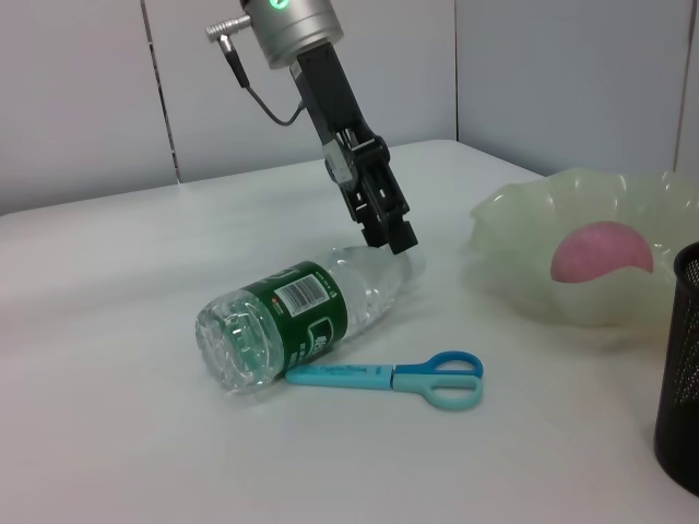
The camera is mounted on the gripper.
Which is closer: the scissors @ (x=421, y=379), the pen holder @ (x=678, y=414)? The pen holder.
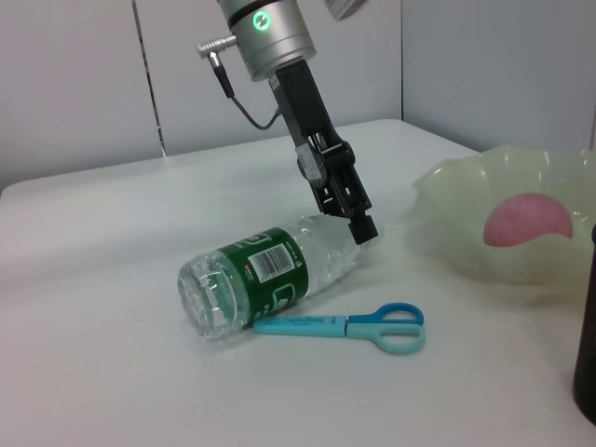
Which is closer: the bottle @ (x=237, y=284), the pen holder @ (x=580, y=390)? The pen holder.
